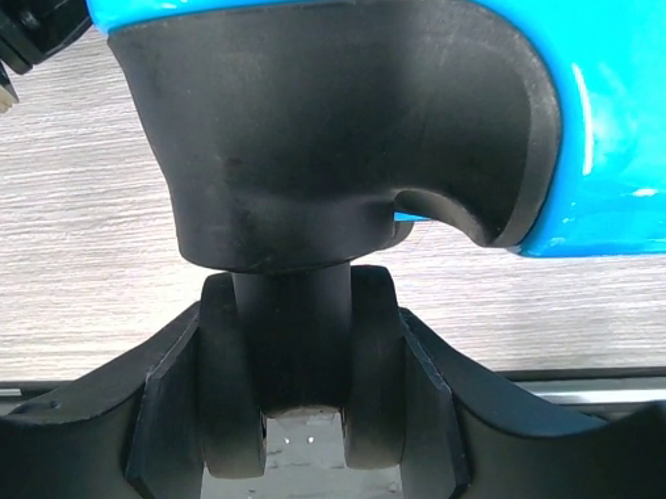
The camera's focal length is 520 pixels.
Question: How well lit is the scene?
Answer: Brightly lit

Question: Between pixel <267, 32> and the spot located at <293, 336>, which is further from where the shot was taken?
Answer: The spot located at <293, 336>.

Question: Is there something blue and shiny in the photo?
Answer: Yes, at the top right

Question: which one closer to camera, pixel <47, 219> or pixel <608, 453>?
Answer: Pixel <608, 453>.

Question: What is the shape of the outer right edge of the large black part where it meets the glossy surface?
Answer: Curved and rounded

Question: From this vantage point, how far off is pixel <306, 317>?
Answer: 10.6 centimetres.

